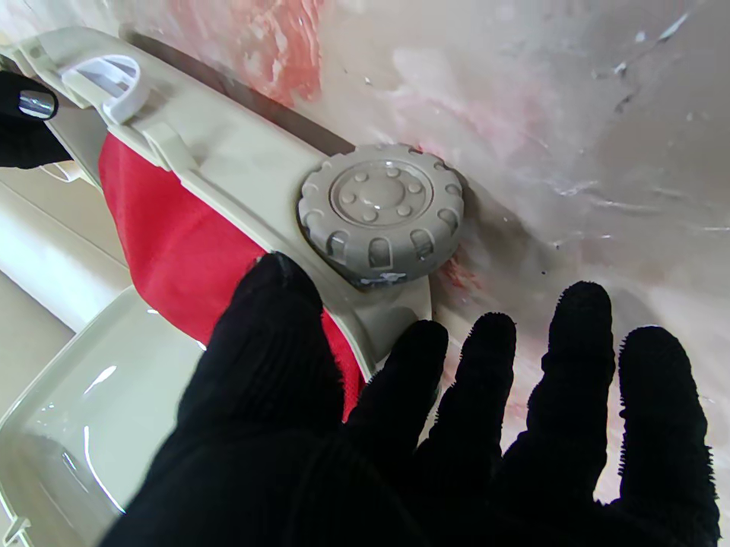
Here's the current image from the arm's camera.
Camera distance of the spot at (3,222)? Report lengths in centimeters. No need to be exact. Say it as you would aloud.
Fifty centimetres.

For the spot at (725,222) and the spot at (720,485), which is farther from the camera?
The spot at (720,485).

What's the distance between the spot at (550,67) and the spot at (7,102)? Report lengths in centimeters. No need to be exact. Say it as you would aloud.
Twenty-nine centimetres.

